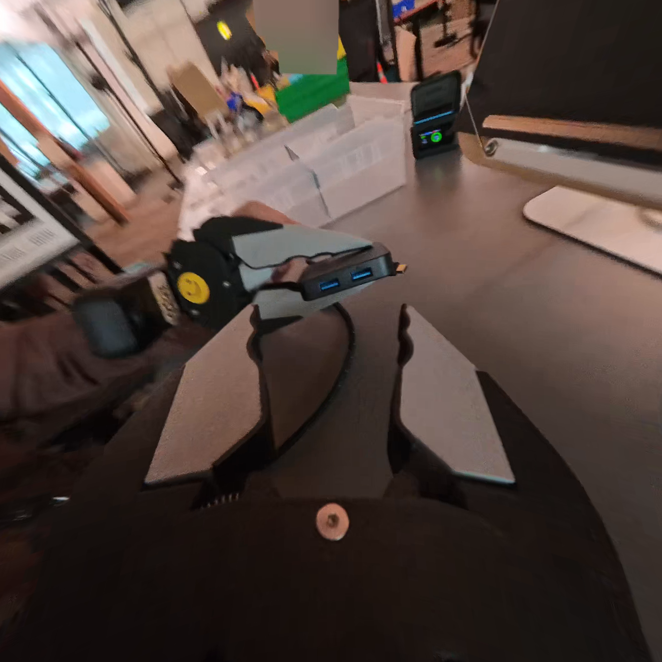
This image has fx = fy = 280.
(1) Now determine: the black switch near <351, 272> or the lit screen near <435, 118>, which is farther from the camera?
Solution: The lit screen.
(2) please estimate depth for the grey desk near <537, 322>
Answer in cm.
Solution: 21.9 cm.
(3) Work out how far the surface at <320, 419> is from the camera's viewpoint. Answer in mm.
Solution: 228 mm.
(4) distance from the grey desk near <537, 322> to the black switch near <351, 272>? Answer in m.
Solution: 0.160 m.
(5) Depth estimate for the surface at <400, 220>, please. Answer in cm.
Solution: 37.7 cm.
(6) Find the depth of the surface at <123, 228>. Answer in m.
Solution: 4.140 m.
